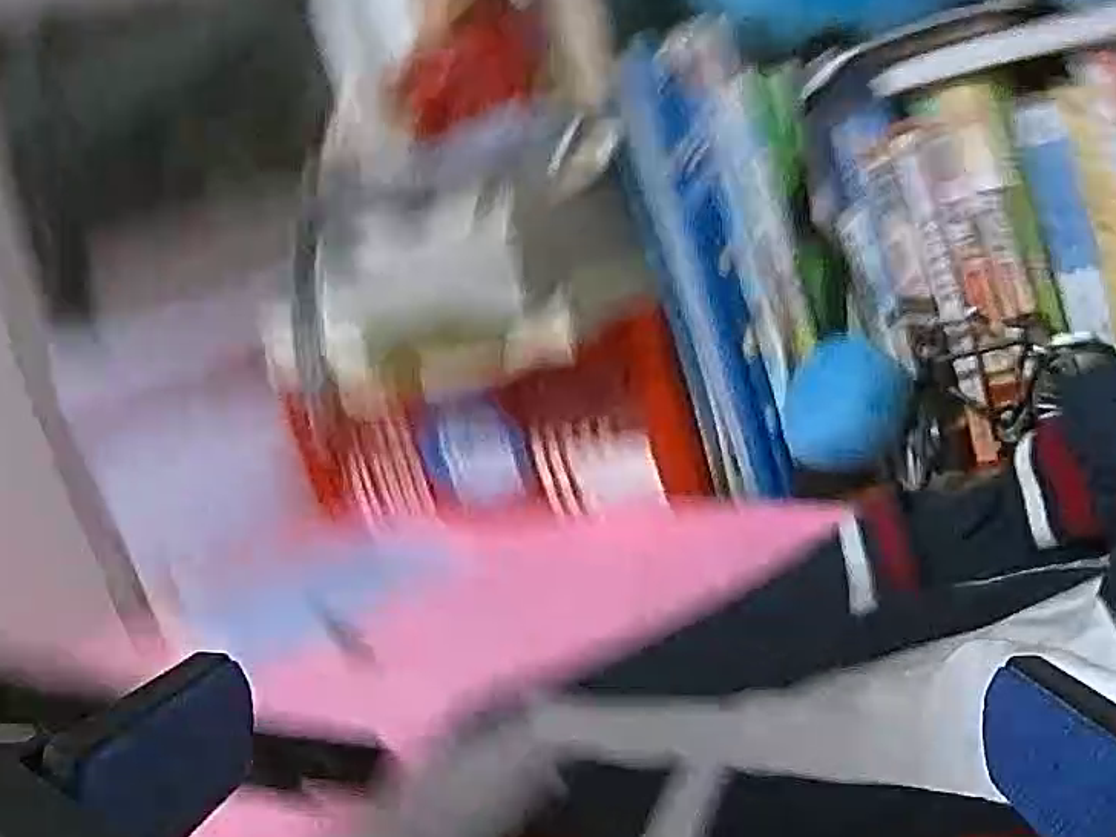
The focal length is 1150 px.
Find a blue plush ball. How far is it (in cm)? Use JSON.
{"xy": [846, 399], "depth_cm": 61.9}
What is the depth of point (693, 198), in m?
0.67
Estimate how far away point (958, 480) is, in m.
0.64
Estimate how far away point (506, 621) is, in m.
0.64
